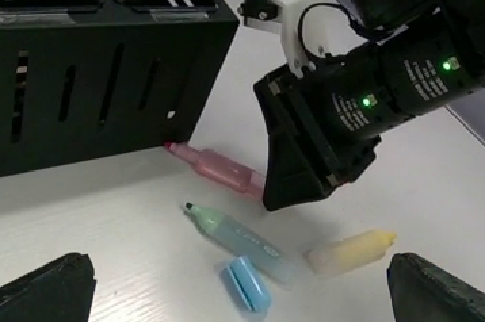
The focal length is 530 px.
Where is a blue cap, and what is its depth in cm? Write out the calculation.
Pixel: (243, 278)
Endpoints: (230, 261), (265, 310)
Size in pixels = √((265 − 230)² + (310 − 261)²) = 60 px
Physical size ≈ 4.4 cm
Distance from the camera = focal length × physical size / size in pixels = 530 × 4.4 / 60 = 38.9 cm
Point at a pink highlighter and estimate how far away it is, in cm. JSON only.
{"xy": [212, 164], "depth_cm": 45.5}
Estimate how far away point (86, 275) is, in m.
0.145
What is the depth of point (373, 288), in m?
0.454
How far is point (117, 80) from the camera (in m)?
0.364
